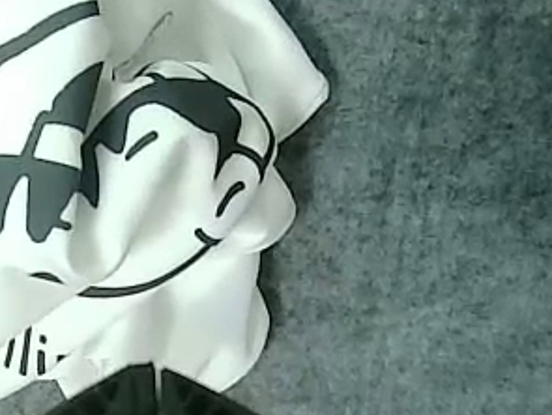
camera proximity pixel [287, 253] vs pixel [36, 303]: Pixel [36, 303].
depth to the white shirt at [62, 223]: 18.8 cm.
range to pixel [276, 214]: 24.1 cm.
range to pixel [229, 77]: 24.9 cm.
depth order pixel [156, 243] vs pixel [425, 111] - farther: Pixel [425, 111].
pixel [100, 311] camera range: 23.8 cm.
